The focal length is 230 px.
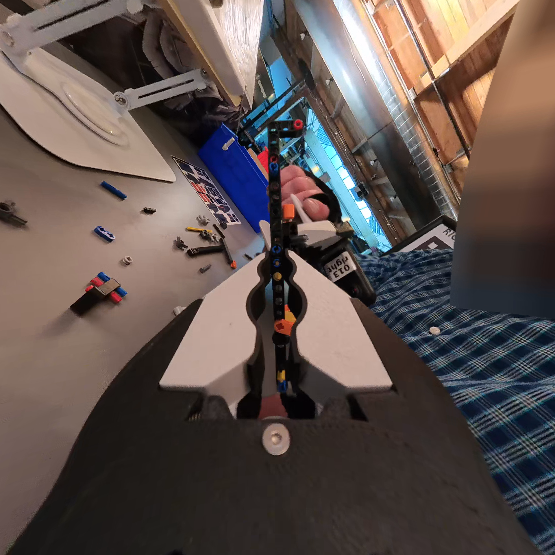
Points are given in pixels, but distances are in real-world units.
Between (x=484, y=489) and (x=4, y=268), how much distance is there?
0.712ft

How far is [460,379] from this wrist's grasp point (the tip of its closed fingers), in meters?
0.239

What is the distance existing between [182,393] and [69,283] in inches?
5.95

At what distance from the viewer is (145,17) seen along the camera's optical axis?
360 mm

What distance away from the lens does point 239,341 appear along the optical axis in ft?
0.250

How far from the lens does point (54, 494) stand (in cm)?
4.5

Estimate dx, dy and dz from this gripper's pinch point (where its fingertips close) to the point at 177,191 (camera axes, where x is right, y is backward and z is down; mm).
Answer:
(-166, -235, -127)

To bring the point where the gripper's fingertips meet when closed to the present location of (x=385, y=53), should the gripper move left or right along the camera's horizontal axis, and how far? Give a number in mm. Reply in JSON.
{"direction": "right", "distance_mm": 1467}

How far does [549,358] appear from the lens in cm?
21.4

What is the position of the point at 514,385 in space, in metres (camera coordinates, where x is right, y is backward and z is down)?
(0.213, -0.209, 0.097)

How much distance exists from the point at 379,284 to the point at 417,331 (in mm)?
151

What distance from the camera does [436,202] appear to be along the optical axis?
3.733 m

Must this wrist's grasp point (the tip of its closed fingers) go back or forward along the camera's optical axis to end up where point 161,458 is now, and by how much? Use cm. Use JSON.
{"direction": "back", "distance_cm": 10.5}

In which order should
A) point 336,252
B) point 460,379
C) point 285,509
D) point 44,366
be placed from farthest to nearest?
1. point 336,252
2. point 460,379
3. point 44,366
4. point 285,509

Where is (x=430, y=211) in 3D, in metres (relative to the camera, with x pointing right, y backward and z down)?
(2.634, -4.015, -1.144)

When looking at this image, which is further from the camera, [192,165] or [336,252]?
[192,165]

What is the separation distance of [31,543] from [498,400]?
0.292 meters

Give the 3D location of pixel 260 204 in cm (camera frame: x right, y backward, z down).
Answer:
(-4.9, -66.0, -20.8)

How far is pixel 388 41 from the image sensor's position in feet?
10.877

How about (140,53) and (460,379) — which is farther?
(140,53)

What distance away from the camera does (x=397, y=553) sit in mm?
36

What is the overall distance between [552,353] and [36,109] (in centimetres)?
52.5

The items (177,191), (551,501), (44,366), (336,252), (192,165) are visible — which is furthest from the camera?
(192,165)

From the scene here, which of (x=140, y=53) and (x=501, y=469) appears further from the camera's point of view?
(x=140, y=53)

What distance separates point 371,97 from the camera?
12.064 feet

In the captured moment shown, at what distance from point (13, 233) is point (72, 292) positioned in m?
0.048

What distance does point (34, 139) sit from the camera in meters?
0.193
